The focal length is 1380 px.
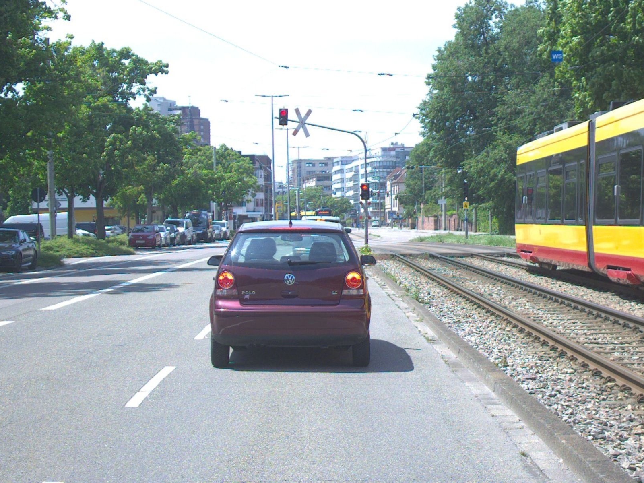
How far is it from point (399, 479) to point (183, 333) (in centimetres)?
1015

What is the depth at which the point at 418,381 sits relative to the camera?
12911 millimetres

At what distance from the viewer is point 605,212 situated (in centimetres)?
2687

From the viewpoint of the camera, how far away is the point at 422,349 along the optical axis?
15.9m

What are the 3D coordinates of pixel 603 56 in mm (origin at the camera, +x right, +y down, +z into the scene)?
(10240, -6676, 49999)

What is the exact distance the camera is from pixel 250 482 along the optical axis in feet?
26.2

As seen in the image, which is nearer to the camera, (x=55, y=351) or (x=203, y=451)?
(x=203, y=451)

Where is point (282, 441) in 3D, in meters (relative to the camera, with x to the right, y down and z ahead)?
(-0.26, 1.34, 9.31)

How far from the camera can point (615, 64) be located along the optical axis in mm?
49968

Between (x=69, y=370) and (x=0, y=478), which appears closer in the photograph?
(x=0, y=478)

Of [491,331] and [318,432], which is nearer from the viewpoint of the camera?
[318,432]

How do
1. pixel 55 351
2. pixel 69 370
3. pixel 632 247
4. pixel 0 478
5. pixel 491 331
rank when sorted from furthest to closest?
pixel 632 247
pixel 491 331
pixel 55 351
pixel 69 370
pixel 0 478

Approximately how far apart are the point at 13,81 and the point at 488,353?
31.7 m

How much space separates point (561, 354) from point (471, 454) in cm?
668

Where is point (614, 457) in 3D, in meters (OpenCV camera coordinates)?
(1.78, 1.31, 8.41)

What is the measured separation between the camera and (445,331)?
1797cm

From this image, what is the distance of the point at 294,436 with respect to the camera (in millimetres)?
9579

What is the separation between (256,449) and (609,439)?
91.3 inches

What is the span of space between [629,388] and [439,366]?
2.33 metres

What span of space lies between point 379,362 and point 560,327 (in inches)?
252

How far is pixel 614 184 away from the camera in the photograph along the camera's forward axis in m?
26.5

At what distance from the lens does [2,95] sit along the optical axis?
48895 millimetres

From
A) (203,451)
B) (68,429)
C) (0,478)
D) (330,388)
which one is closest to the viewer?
(0,478)
